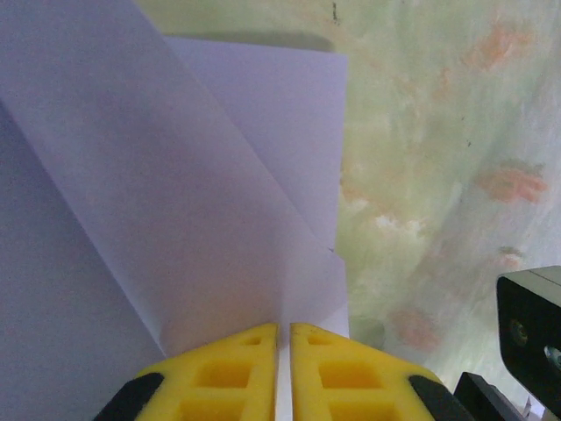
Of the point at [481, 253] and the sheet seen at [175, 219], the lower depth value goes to the sheet seen at [175, 219].
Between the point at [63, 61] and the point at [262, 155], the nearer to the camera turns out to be the point at [63, 61].
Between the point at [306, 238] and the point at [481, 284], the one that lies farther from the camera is the point at [481, 284].
